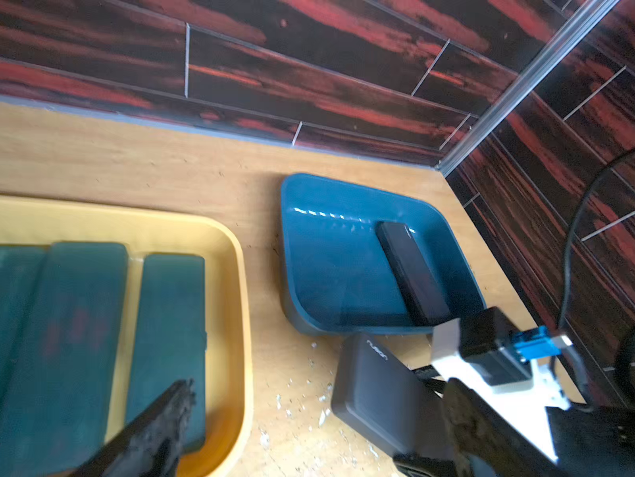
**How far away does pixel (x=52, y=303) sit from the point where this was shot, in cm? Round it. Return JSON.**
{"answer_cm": 25}

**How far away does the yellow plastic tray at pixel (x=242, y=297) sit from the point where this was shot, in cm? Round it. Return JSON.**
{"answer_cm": 29}

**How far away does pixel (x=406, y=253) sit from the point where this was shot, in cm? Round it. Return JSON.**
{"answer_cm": 51}

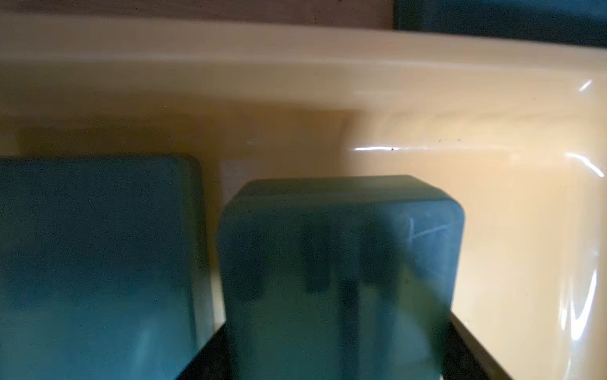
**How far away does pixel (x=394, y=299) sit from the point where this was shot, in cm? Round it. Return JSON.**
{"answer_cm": 7}

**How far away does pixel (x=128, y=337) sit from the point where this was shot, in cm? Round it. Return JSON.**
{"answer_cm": 11}

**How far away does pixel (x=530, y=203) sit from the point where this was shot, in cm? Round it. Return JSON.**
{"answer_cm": 13}

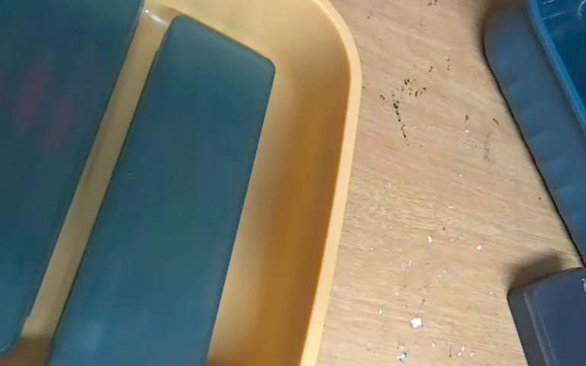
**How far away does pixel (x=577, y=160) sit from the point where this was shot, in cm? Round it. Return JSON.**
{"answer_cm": 39}

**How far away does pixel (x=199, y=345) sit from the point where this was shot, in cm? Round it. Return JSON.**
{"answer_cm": 25}

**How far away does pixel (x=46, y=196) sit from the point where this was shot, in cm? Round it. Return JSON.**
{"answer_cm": 24}

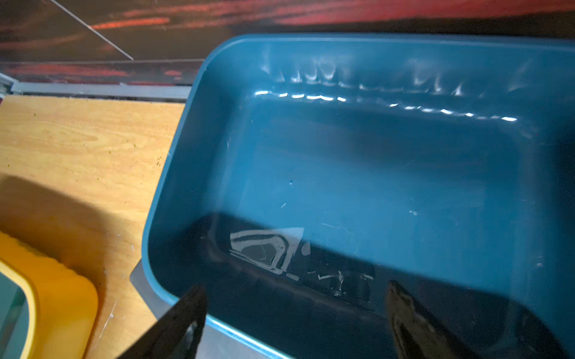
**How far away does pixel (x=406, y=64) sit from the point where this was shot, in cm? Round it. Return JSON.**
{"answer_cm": 18}

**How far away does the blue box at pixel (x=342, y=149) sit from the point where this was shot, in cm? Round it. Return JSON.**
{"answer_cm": 23}

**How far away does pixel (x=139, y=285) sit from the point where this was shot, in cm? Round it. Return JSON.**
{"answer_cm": 23}

